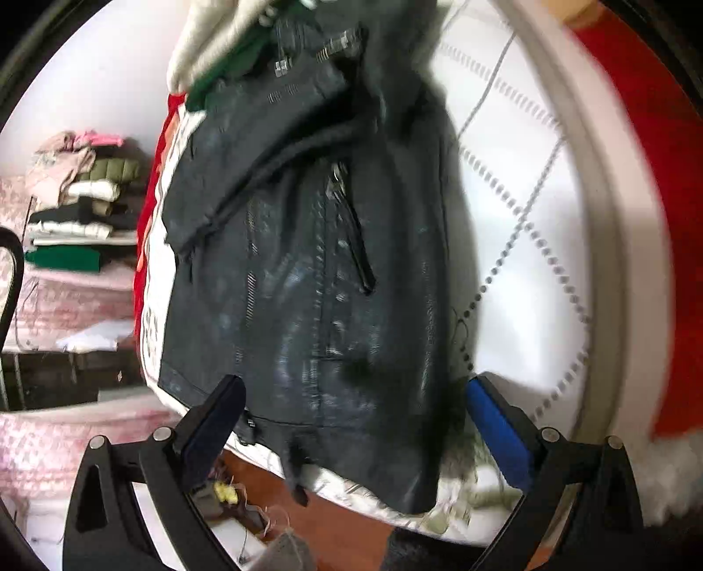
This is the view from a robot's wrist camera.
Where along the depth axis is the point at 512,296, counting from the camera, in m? about 0.118 metres
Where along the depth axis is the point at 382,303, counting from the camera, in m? about 0.131 metres
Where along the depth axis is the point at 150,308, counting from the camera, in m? about 0.523 metres
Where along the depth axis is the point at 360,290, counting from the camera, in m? about 0.138 metres
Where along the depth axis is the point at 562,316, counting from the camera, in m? about 0.102 metres
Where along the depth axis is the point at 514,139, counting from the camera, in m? about 0.113 metres
